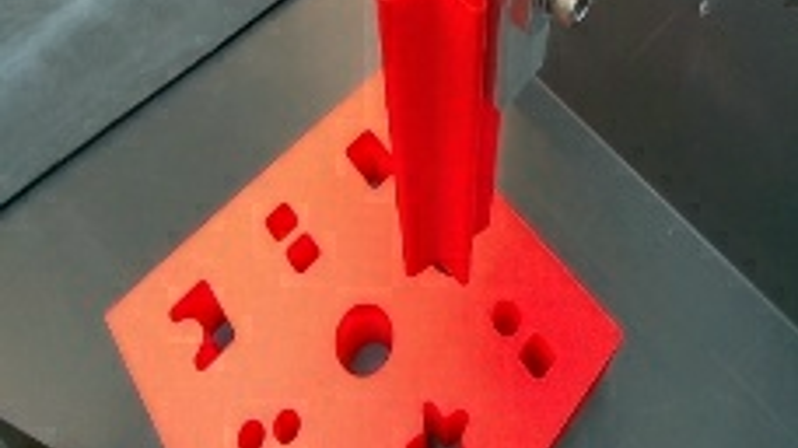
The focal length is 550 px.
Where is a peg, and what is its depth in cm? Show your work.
Location: (439, 85)
Endpoints: (387, 84), (492, 78)
Span in pixels = √((492 - 387)² + (84 - 78)²) = 105 px
True span ≈ 2.6 cm
Depth = focal length · true span / span in pixels = 550 · 2.6 / 105 = 13.6 cm
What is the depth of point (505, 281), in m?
0.350
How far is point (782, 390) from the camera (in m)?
0.367
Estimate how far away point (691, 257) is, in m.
0.411
